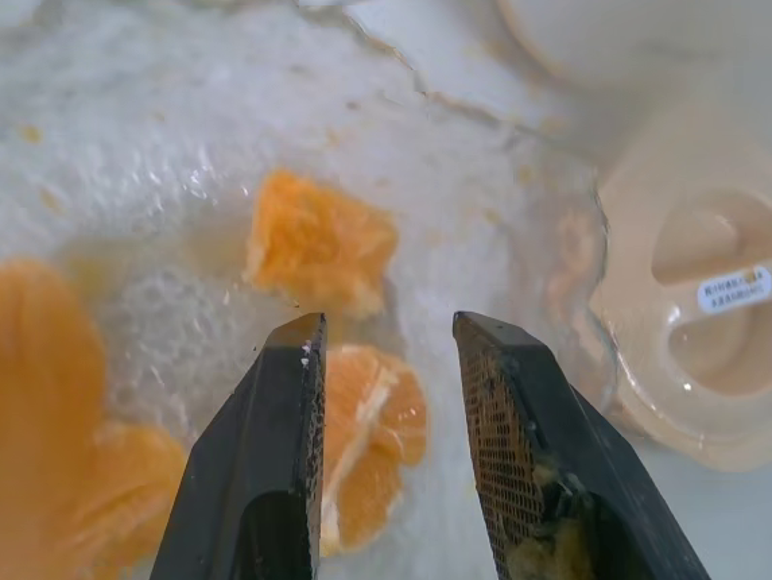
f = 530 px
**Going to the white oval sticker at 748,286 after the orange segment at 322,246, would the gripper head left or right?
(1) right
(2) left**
1

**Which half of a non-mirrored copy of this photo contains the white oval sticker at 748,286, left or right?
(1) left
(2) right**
2

